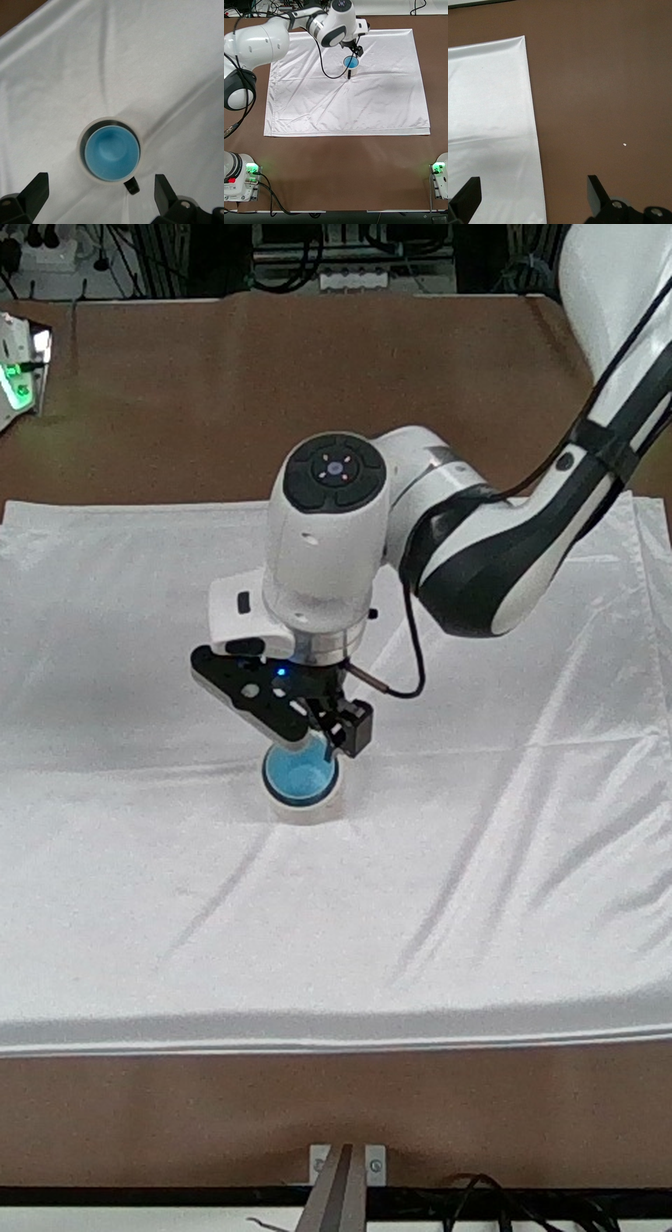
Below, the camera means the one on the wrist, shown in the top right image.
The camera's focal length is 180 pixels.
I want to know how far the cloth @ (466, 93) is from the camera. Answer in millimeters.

Approx. 609 millimeters.

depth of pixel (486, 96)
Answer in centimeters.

Approx. 61.2 centimeters.

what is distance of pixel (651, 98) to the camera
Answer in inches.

Approx. 24.6 inches.

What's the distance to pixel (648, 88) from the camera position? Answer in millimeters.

Approx. 624 millimeters.

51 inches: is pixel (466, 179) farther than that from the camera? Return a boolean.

False

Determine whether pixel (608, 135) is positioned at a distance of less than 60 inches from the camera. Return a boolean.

True

